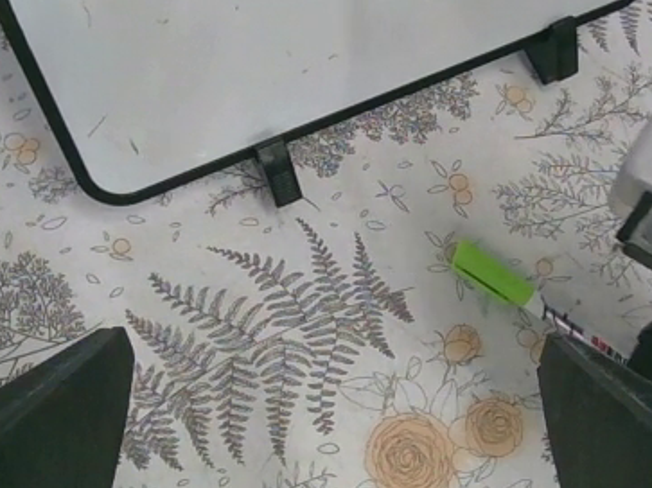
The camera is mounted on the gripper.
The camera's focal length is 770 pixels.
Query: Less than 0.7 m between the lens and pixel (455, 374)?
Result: yes
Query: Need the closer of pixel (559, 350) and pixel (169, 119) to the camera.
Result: pixel (559, 350)
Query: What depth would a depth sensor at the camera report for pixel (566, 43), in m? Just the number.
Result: 0.376
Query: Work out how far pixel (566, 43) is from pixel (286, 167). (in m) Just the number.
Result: 0.154
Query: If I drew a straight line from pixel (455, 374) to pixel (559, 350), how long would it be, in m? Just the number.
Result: 0.215
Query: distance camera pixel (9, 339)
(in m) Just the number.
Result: 0.333
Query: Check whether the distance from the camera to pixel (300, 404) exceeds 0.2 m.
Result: yes
